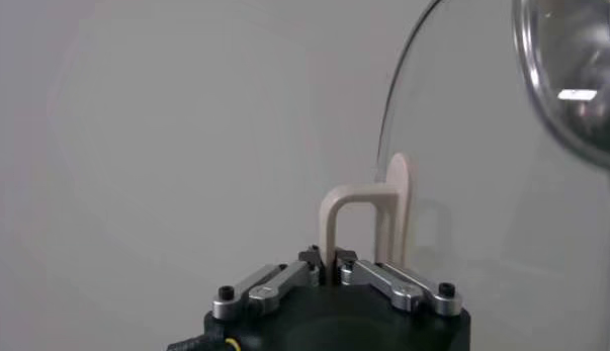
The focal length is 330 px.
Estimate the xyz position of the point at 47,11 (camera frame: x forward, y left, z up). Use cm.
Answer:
(56.8, 44.1, 28.0)

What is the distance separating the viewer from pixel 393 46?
468 mm

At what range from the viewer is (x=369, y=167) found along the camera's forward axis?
511 mm

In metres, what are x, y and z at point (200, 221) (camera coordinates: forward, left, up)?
(0.592, 0.185, -0.081)

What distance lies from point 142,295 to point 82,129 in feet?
1.095

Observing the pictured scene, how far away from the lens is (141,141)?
58.3cm

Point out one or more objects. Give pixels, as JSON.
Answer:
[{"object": "steamer wall", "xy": [579, 69]}]

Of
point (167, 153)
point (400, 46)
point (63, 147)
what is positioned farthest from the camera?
point (63, 147)

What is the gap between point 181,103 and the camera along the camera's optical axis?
0.552m

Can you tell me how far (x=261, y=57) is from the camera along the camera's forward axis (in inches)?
19.97

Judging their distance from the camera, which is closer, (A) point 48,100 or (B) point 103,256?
(A) point 48,100

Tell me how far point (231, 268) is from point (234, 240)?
57 mm

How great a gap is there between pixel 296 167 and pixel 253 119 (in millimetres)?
102

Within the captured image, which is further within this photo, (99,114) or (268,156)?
(99,114)

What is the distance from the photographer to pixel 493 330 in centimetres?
51.8

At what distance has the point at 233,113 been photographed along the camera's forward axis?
0.537 m

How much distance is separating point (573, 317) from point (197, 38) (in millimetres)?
723

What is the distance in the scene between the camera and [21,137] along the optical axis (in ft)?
2.093
